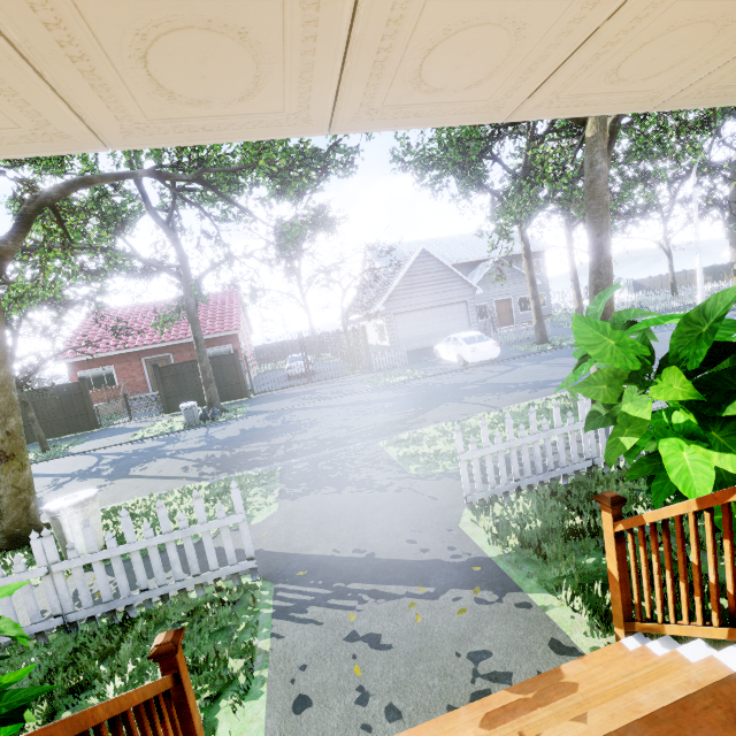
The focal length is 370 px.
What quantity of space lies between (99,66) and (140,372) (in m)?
25.5

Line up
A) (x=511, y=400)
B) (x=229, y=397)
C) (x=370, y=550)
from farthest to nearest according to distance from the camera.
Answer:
(x=229, y=397) → (x=511, y=400) → (x=370, y=550)

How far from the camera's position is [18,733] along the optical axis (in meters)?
2.90

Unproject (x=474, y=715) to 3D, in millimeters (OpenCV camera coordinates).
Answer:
(657, 2149, 2273)

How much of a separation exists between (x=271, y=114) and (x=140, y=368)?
998 inches

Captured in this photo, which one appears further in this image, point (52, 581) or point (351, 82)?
point (52, 581)

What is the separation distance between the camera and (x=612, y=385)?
8.09 ft

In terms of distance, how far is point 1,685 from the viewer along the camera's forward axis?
7.57ft

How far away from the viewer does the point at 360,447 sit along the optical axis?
871 centimetres

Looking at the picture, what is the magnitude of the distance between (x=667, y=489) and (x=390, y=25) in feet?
10.6

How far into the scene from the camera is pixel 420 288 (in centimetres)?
2259

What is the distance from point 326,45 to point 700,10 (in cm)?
149

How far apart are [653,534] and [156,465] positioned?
11.3 m

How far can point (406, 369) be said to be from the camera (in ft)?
63.1

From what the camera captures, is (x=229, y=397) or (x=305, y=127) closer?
(x=305, y=127)

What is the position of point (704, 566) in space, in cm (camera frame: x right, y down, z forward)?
(298, 176, 326)

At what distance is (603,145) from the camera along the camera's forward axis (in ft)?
24.8

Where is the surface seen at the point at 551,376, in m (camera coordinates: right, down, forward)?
(6.18, 0.29, 12.39)

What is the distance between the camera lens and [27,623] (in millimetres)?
4297

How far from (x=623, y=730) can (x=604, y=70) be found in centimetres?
294

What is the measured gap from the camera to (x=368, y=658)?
295cm

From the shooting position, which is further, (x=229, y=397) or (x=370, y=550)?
(x=229, y=397)

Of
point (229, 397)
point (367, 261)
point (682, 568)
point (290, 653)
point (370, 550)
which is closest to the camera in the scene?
point (682, 568)
